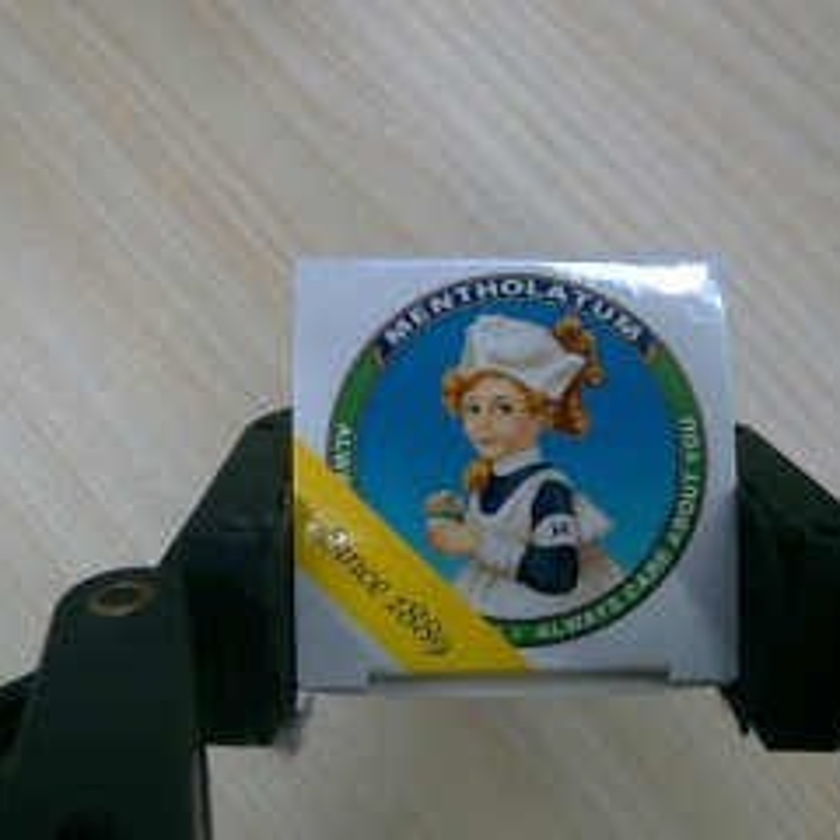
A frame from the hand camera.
Input: Is the breadth of the Mentholatum box smaller than 30 mm? True or false?
Output: false
Input: Find the depth of the Mentholatum box. No need to be exact.
Output: 81 mm
